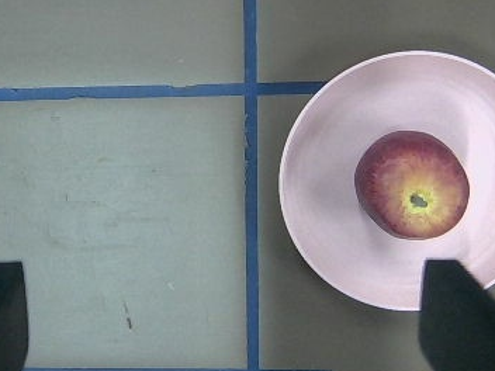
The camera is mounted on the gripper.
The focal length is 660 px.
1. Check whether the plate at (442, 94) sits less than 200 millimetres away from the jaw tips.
No.
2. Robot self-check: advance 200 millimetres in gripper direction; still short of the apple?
Yes.
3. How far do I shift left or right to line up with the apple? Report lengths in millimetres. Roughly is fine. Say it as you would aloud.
One hundred forty-one millimetres to the right.
